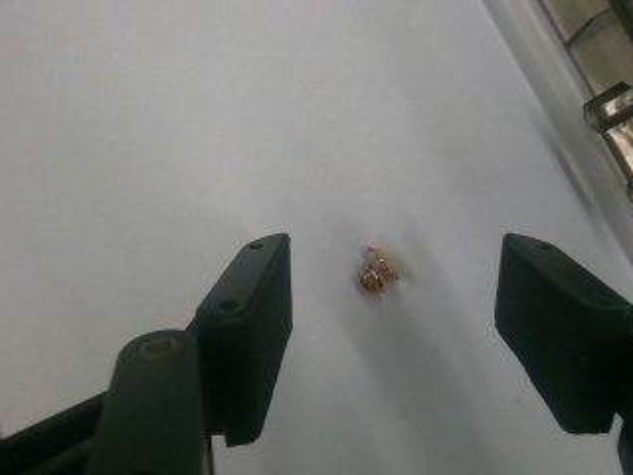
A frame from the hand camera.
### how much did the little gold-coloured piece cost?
can't tell from the photo

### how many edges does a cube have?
a cube has twelve edges.

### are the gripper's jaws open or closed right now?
the jaws are open, with a gap between them.

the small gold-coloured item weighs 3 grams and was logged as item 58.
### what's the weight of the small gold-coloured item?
it weighs 3 grams.

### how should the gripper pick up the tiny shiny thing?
gently, with a light pinch

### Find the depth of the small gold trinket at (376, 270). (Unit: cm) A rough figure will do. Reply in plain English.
Depth: 13 centimeters.

